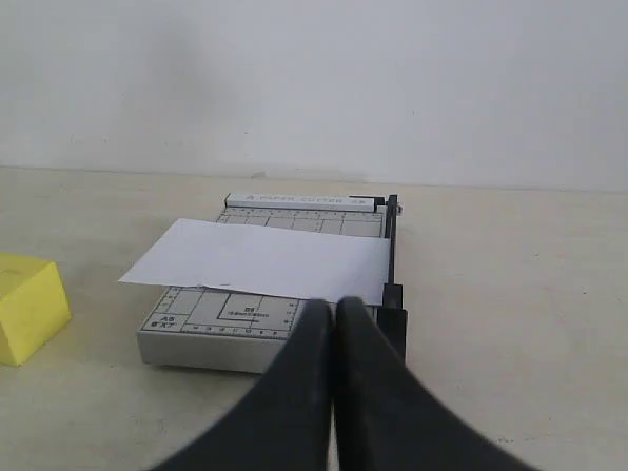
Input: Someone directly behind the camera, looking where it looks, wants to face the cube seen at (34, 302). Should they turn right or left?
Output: Left
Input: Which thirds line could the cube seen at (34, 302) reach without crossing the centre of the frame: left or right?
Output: Left
